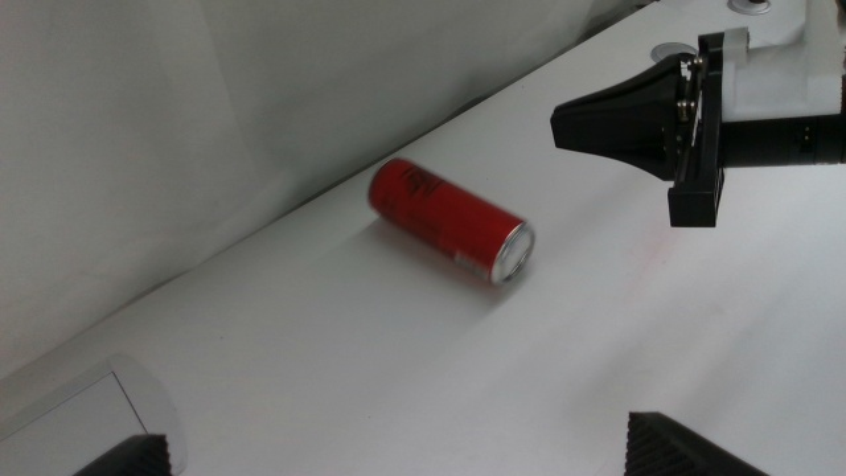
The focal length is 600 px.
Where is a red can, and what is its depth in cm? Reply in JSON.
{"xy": [480, 236], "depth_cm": 43.3}
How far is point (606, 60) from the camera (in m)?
0.610
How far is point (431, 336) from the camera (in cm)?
44.5
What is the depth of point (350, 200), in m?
0.540
